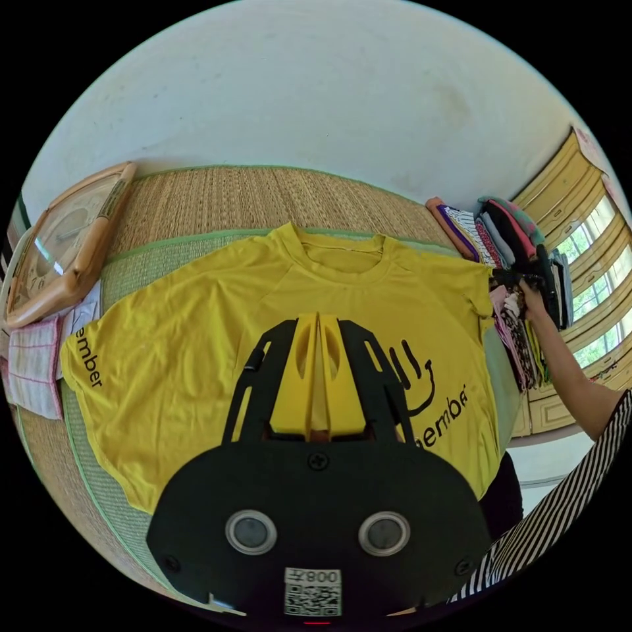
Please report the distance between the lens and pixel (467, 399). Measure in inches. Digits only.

16.7

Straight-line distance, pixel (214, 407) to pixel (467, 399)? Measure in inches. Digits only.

25.3

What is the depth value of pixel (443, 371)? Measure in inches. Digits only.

17.0

